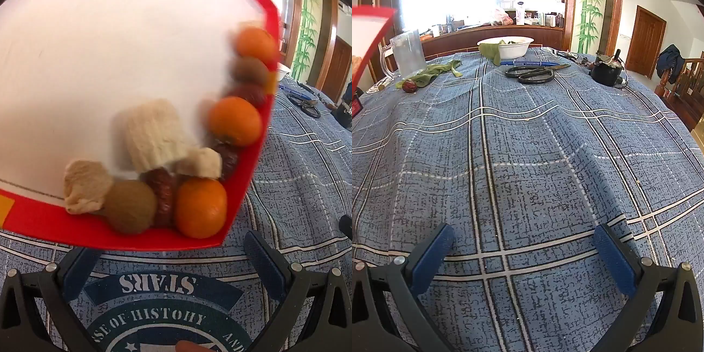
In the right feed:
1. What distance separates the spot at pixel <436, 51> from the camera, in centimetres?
Approximately 65.5 cm
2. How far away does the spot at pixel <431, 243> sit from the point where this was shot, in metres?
Approximately 0.076 m
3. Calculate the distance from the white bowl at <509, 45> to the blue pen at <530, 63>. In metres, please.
Approximately 0.073 m
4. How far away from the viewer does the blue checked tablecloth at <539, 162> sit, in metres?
Approximately 0.148 m
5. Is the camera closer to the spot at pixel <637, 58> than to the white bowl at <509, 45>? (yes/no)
No
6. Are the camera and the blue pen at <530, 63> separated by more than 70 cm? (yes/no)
No
